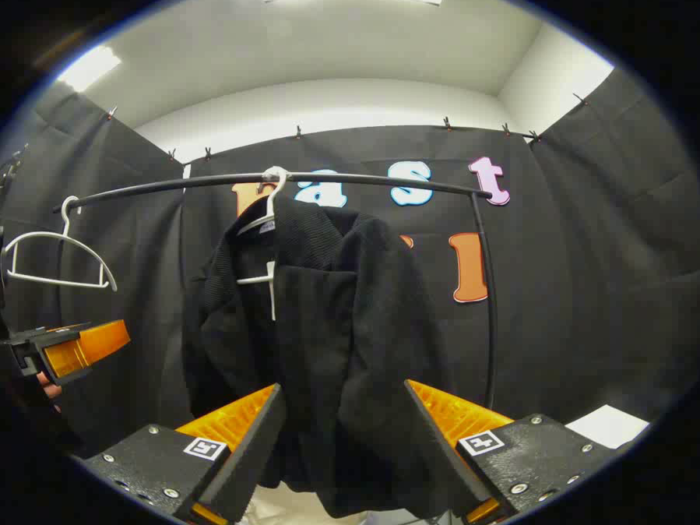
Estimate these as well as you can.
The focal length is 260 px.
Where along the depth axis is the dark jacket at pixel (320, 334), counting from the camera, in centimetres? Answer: 27.2 cm
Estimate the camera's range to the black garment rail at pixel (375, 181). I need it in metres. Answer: 0.447 m
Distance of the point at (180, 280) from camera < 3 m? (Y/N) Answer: Y
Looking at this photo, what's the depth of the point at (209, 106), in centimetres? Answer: 159.6 cm
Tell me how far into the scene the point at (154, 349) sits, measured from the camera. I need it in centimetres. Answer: 84.3 cm
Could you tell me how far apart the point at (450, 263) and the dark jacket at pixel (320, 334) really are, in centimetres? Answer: 86.3 cm
